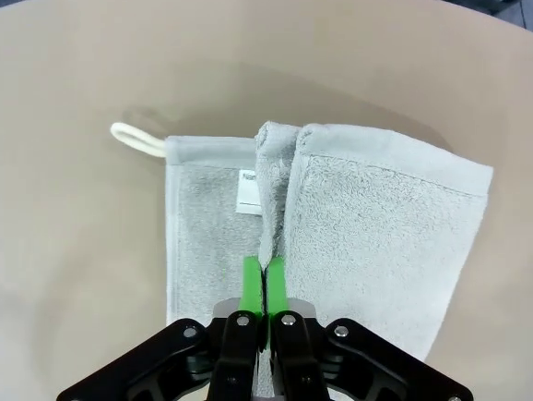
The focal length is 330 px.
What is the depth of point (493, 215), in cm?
20.6
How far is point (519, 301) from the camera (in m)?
0.226
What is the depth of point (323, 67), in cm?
18.7
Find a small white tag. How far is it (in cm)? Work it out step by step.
Position in the image: (247, 198)
Endpoints: (248, 170), (248, 213)
Size in pixels = 213 − 170 = 43 px
Physical size ≈ 2.5 cm
Distance from the camera = focal length × physical size ÷ size in pixels = 330 × 2.5 ÷ 43 = 19.2 cm
